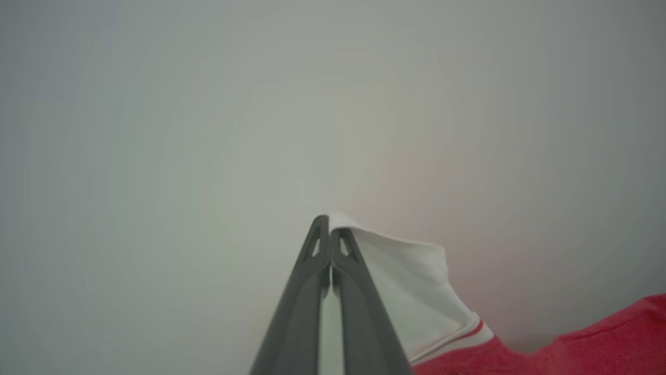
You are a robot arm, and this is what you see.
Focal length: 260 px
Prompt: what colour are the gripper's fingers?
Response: dark grey

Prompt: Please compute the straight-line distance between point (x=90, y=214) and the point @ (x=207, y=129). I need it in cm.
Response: 13.1 centimetres

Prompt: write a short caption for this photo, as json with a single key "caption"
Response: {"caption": "a robot gripper holding up part of a red and white piece of fabric against a plain pale background"}

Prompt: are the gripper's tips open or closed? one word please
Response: closed

